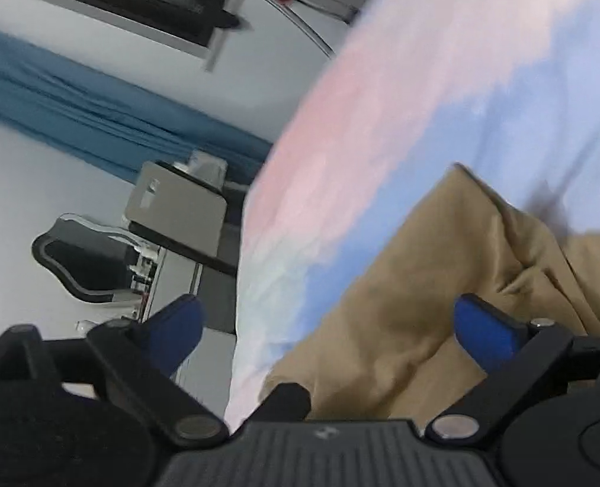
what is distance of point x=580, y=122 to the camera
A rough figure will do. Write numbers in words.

Seven inches

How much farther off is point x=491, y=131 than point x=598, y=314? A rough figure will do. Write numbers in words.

Five inches

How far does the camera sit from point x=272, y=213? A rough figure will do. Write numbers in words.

Twenty-four inches

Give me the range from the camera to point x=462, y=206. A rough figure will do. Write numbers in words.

Six inches

